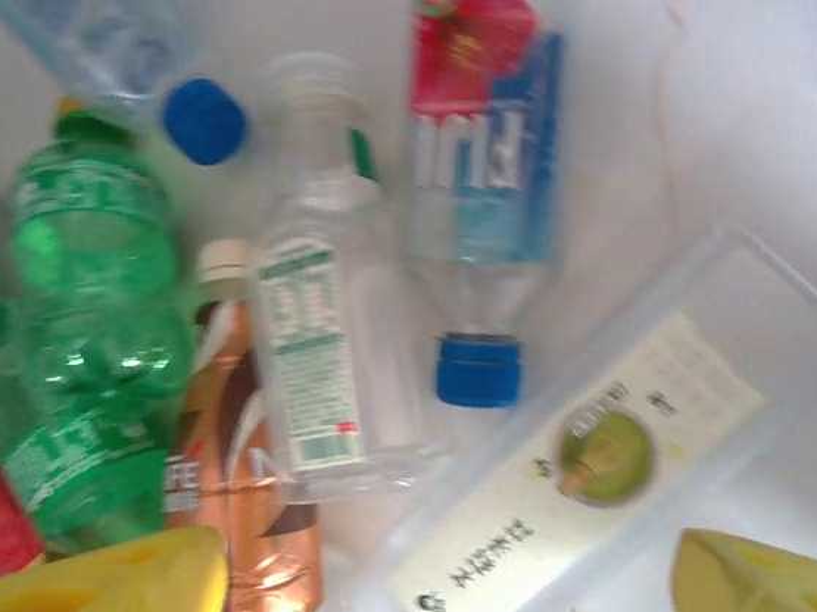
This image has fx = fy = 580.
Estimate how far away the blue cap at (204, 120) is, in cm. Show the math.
Real size ≈ 3.1 cm
Endpoints: (178, 147), (229, 96)
Size in pixels = sqrt((229 - 178)^2 + (147 - 96)^2) = 72 px
Distance from the camera = focal length * real size / size in pixels = 580 * 3.1 / 72 = 25.0 cm
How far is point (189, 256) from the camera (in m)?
0.269
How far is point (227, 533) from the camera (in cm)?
20.5
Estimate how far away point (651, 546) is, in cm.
21.2
